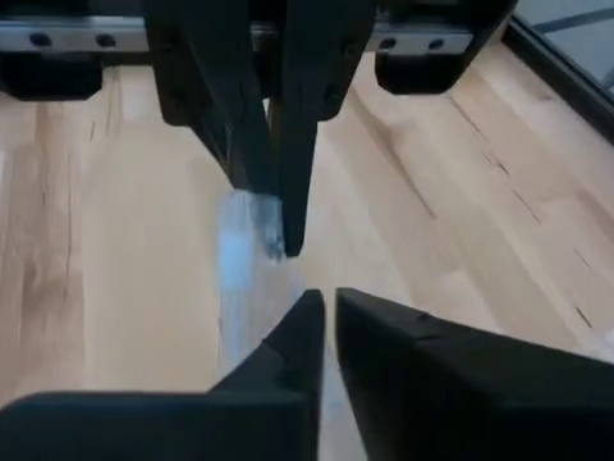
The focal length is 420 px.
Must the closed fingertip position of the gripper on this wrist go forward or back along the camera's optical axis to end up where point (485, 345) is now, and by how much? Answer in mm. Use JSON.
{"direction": "back", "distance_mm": 48}

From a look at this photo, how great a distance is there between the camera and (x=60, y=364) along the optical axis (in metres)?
0.263

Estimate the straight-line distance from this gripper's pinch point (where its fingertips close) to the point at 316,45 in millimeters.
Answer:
77

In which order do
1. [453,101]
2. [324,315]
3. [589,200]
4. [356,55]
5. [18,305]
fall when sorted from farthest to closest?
[453,101], [589,200], [18,305], [356,55], [324,315]

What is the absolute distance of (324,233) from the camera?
320 millimetres

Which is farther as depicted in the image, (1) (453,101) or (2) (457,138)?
(1) (453,101)

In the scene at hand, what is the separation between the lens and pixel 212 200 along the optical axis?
0.340 meters

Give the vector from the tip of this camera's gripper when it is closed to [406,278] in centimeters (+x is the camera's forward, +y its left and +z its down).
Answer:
(18.7, -6.4, 1.5)

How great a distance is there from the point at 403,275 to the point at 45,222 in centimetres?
28.8

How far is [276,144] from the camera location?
12.2cm

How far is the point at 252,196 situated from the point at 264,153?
1.3cm

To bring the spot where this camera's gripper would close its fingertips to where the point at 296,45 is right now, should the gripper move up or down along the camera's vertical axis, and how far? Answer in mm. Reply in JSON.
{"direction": "up", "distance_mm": 74}

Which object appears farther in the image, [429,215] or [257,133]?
[429,215]

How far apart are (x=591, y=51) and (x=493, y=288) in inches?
72.94

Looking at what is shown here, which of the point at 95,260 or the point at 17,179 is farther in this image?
the point at 17,179

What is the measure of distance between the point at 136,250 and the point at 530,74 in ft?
1.350

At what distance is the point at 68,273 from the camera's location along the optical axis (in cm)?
30.2

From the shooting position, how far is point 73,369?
0.262 m

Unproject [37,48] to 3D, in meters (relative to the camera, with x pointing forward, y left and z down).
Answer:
(0.132, 0.089, -0.060)

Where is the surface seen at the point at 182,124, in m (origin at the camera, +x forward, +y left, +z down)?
(0.158, 0.048, -0.041)

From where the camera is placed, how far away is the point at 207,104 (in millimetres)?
146

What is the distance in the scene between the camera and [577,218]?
325 millimetres

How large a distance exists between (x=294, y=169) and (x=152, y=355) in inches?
7.98

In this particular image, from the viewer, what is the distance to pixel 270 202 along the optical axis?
11.7 centimetres

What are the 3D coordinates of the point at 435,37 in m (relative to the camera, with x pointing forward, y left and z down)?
(0.159, -0.049, -0.073)

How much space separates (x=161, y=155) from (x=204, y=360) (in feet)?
0.642

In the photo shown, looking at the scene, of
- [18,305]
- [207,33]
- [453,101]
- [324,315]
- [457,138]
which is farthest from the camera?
[453,101]
